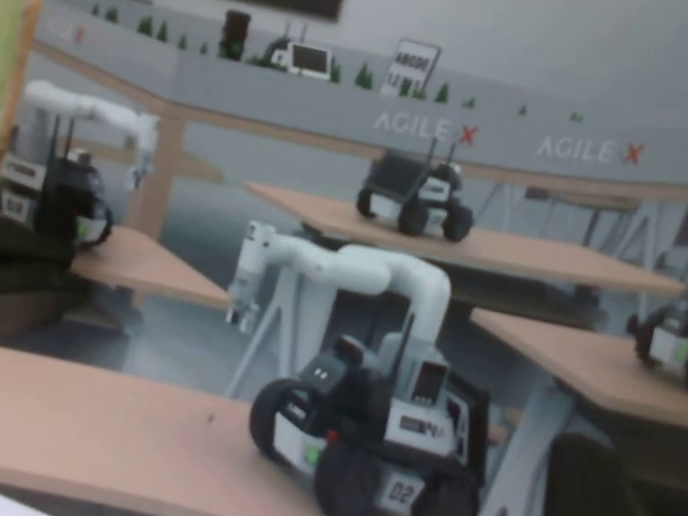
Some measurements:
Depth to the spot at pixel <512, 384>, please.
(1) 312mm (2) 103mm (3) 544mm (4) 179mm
4

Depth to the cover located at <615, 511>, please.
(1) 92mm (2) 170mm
1

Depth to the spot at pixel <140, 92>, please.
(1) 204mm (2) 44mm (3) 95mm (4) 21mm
1

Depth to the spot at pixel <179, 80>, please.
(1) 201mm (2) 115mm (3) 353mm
1

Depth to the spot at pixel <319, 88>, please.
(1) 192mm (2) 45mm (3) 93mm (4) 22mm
1

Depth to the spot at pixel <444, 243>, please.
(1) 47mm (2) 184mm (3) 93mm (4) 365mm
2

